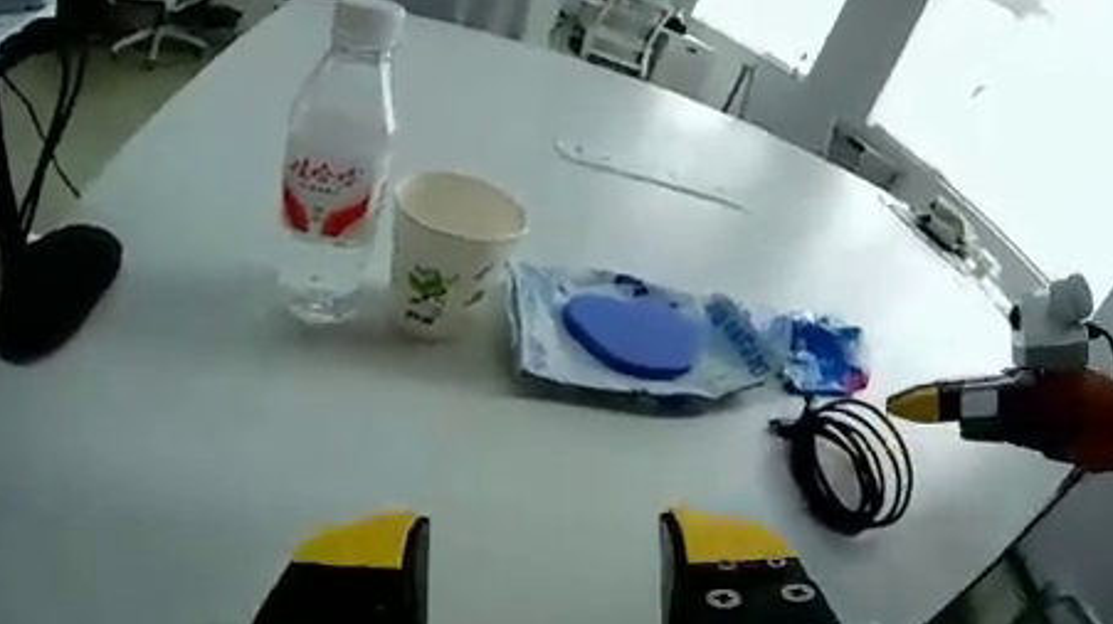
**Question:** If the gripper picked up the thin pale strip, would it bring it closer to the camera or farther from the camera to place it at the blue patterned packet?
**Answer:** closer

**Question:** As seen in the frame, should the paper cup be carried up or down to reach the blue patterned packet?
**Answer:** down

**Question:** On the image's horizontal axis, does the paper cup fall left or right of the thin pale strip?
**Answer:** left

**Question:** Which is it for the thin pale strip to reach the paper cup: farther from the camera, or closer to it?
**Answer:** closer

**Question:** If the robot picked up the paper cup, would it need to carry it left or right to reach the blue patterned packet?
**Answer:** right

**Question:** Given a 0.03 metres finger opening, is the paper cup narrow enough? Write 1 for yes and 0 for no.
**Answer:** 0

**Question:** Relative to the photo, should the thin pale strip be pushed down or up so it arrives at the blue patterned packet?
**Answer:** down

